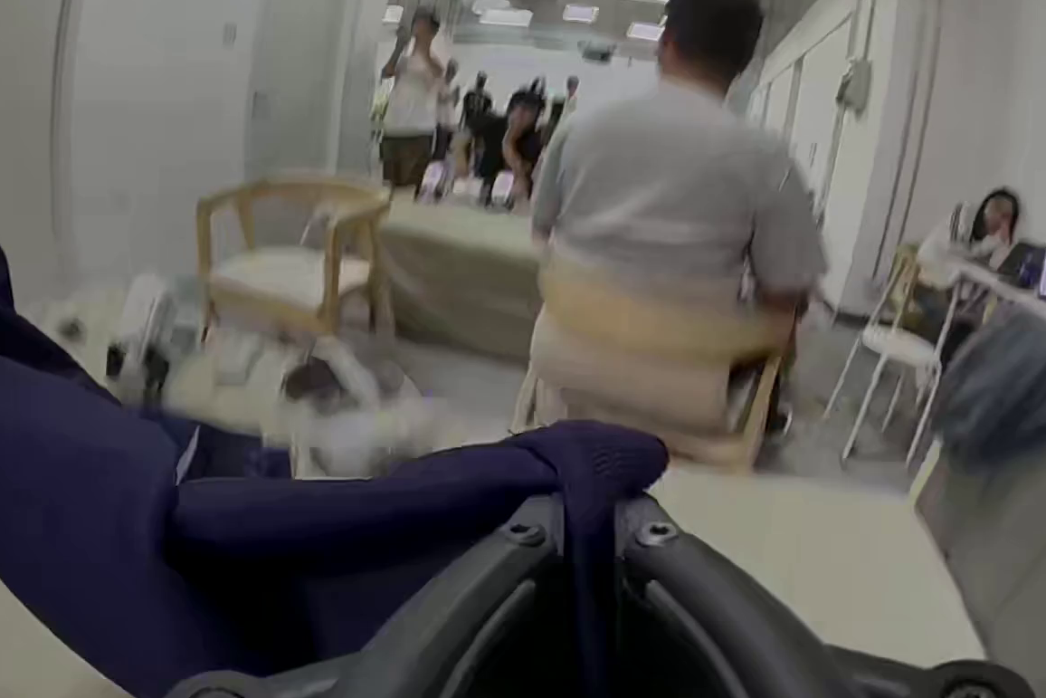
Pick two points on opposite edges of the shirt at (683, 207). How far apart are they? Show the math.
Physical size ≈ 37.3 cm
Edges: (668, 286), (706, 91)
Size in the image = sqrt((706 - 668)^2 + (286 - 91)^2) = 199 px
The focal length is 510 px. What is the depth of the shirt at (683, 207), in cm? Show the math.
Distance from the camera = focal length * physical size / size in the image = 510 * 37.3 / 199 = 95.6 cm
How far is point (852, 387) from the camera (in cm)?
231.3
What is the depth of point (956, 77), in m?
2.660
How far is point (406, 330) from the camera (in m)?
2.071
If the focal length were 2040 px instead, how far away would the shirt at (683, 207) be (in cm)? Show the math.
Distance from the camera = focal length * physical size / size in the image = 2040 * 37.3 / 199 = 382.4 cm
